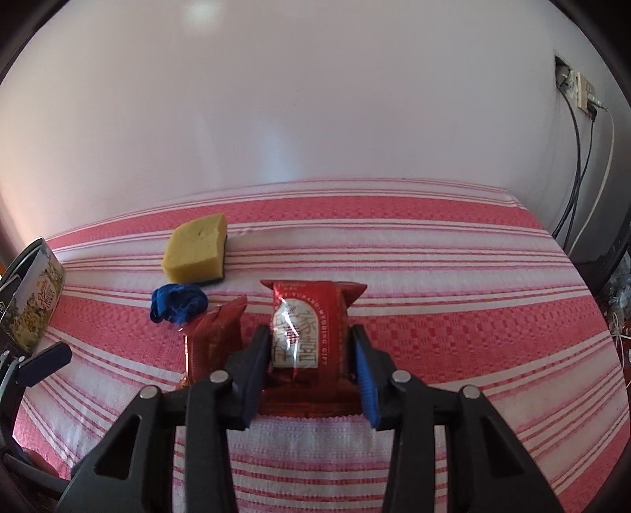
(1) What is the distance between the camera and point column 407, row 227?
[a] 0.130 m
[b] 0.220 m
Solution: b
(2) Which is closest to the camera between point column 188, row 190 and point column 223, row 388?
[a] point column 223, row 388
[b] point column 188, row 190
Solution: a
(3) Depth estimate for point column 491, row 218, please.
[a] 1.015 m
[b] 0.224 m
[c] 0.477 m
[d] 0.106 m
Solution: b
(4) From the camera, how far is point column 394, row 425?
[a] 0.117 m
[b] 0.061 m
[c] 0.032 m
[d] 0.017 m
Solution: b
